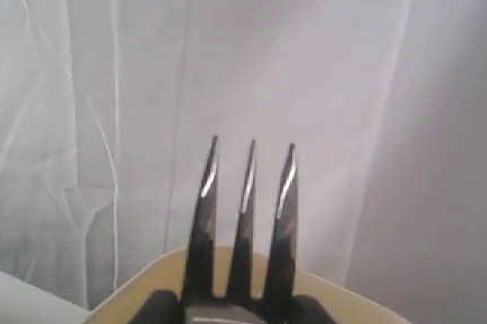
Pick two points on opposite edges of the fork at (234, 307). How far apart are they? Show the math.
Actual span ≈ 2.2 cm
Edge pixels: (181, 301), (287, 314)
Apparent span = √((287 - 181)² + (314 - 301)²) = 107 px
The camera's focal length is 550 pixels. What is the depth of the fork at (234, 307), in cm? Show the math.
Distance from the camera = focal length × actual span / apparent span = 550 × 2.2 / 107 = 11.3 cm
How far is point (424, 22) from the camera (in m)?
0.344
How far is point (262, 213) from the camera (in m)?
0.452
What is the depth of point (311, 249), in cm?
44.9
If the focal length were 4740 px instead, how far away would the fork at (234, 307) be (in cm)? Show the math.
Distance from the camera = focal length × actual span / apparent span = 4740 × 2.2 / 107 = 97.5 cm
